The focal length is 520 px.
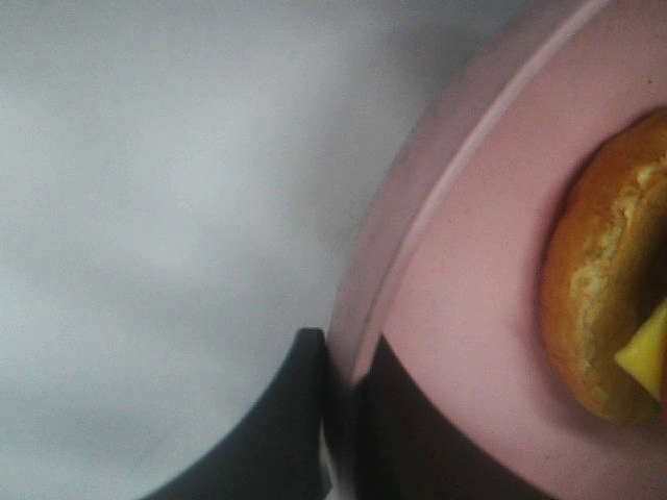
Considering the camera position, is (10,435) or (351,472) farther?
(10,435)

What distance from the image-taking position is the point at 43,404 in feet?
0.624

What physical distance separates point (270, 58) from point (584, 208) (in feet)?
0.383

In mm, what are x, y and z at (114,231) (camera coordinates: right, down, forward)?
(-77, 1, 183)

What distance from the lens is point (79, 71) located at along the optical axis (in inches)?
6.49

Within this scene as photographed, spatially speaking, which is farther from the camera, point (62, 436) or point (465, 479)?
point (62, 436)

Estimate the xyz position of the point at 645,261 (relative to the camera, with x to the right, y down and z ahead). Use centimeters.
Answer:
(8.2, 0.8, 13.8)

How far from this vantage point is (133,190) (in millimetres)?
182

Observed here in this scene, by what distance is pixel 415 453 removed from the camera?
70 millimetres

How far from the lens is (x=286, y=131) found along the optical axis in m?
0.199

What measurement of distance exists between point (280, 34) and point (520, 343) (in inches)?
5.17

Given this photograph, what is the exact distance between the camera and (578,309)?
0.457ft

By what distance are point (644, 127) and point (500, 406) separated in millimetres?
85

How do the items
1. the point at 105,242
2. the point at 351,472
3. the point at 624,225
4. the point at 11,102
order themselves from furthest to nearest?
1. the point at 105,242
2. the point at 11,102
3. the point at 624,225
4. the point at 351,472

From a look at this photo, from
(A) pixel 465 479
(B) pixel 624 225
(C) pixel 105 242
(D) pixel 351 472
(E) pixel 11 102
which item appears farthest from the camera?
(C) pixel 105 242

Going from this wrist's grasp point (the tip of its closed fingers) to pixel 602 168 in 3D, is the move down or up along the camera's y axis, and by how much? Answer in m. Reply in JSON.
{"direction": "up", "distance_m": 0.047}

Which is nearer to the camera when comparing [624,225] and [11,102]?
[624,225]

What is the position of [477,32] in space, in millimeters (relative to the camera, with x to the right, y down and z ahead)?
(61, -83, 221)

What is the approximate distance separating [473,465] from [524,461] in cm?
10.4

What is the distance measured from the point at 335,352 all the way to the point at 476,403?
2.53 inches

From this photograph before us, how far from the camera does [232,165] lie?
0.194 meters

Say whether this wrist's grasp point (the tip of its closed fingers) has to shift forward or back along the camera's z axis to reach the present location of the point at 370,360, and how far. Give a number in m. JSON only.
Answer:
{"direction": "back", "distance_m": 0.023}

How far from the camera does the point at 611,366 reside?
14.4cm

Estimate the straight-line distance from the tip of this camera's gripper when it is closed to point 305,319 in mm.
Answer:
110

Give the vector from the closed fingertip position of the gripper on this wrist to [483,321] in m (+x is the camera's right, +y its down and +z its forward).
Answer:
(0.040, -0.007, 0.020)

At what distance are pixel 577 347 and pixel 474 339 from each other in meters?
0.028

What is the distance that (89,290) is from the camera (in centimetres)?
18.5
